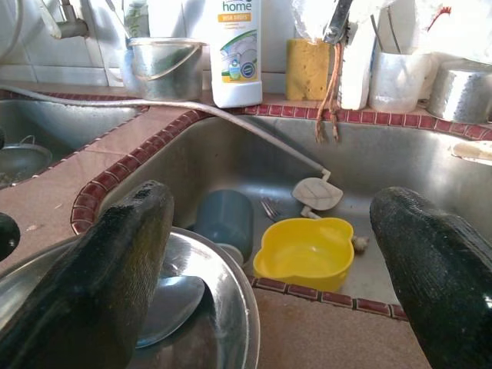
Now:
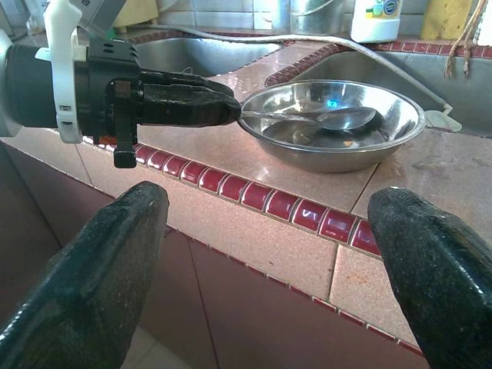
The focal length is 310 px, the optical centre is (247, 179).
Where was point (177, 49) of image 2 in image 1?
[12, 113]
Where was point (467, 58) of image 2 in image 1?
[334, 122]
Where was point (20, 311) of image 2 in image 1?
on the gripper
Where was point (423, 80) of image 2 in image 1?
[297, 145]
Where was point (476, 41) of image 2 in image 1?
[340, 104]
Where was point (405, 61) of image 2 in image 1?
[275, 126]
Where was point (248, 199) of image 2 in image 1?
out of view
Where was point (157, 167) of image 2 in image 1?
out of view
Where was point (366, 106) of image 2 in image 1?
[192, 273]
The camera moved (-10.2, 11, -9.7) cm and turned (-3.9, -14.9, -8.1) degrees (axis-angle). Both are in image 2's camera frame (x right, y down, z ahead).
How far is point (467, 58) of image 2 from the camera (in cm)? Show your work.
Match in image 1: (334, 122)
Lens distortion: small
Without the rotation = (334, 122) rotated by (3.9, 14.9, 8.1) degrees = (442, 112)
Shift in y = 112 - 58 = 54 px
Pixels from centre = 112 - 179 = -67 px
Depth = (focal length × move down - pixels from centre × move ahead) / shift = (310 × 11 - (-67) × (-9.7)) / 54 = (3410 - 649.9) / 54 = 2760.1 / 54 = 51.1 cm
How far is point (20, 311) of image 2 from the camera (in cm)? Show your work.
Match in image 1: it moves with the camera, so can't triangulate
Depth by eye ≈ 5.0 cm
